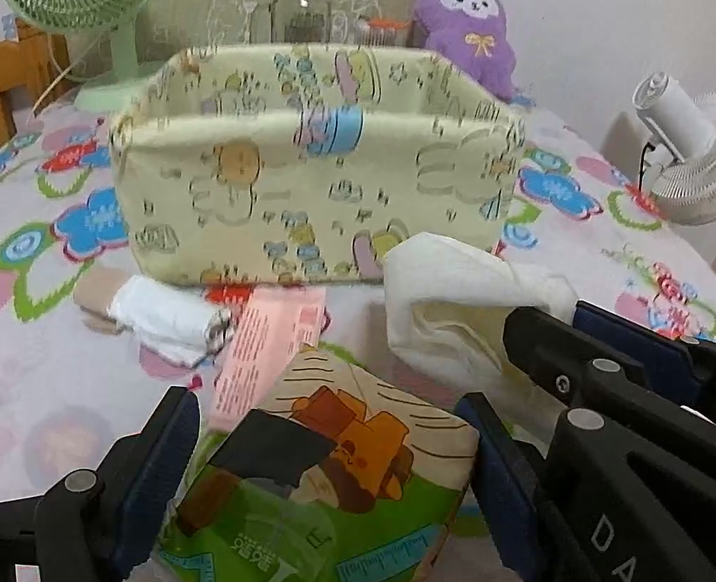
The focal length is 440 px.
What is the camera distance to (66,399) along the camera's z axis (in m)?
0.17

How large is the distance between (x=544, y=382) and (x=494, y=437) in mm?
22

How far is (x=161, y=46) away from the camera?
0.56 meters

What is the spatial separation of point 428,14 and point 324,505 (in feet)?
2.03

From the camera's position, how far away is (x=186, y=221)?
0.20 m

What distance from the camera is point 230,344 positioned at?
0.651 ft

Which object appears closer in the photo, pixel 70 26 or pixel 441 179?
pixel 441 179

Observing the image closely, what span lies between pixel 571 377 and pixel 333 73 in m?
0.28

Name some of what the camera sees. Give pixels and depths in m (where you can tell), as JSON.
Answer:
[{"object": "pink packet", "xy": [269, 345], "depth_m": 0.198}, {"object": "yellow cartoon-print fabric bin", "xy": [312, 195], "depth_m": 0.200}, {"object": "purple plush toy", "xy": [469, 23], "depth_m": 0.501}, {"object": "rolled white cloth", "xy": [169, 309], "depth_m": 0.199}, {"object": "colourful tissue pack", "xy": [319, 531], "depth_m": 0.081}, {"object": "white fan", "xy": [698, 159]}]

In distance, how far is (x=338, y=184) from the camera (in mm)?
198

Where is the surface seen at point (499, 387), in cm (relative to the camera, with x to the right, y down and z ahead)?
(4.4, 3.0, 12.8)

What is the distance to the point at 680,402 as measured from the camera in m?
0.10

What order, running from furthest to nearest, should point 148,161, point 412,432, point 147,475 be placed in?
point 148,161 → point 412,432 → point 147,475

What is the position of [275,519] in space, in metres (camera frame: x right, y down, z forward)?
(-0.016, 0.048, 0.082)

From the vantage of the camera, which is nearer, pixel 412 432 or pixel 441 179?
pixel 412 432

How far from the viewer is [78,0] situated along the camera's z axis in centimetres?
31.8

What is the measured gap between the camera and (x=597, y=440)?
6.5 centimetres

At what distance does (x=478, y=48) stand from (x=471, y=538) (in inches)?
22.12
